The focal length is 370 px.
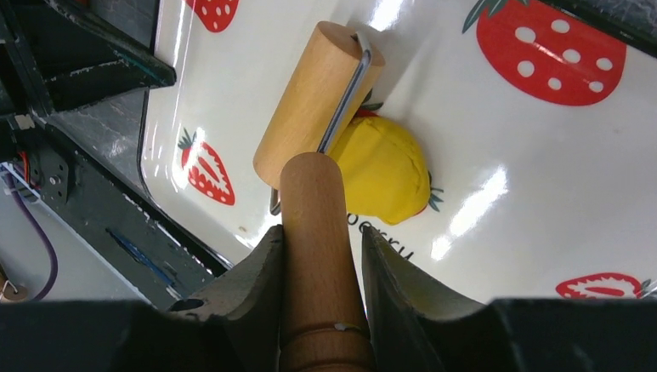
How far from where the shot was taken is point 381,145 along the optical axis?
0.21 meters

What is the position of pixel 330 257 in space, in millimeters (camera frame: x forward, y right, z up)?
(118, 1, -23)

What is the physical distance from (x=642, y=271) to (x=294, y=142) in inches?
7.50

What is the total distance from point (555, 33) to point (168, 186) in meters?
0.30

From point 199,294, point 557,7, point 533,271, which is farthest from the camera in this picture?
point 533,271

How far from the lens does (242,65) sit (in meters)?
0.24

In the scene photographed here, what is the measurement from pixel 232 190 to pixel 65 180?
0.760ft

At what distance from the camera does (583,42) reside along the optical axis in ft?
0.51

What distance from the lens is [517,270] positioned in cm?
21.1

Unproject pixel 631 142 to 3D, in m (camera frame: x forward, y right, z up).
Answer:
(0.165, 0.139, 0.020)

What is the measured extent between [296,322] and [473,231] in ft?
0.48

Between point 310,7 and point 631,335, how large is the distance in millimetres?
216

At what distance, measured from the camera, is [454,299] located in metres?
0.08

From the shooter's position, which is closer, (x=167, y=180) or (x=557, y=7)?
(x=557, y=7)

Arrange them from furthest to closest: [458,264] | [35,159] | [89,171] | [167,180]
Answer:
[35,159] → [89,171] → [167,180] → [458,264]

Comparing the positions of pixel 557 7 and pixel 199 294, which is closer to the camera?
pixel 199 294

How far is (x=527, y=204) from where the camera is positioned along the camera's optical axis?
0.643 feet

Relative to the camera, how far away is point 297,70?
0.625ft

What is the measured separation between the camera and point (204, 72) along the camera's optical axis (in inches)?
10.33

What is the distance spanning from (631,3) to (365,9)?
117 millimetres

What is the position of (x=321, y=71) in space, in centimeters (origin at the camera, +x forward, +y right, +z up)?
(17.9, -0.3, 5.6)

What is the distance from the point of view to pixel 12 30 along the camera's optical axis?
190mm

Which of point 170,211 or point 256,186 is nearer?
point 256,186
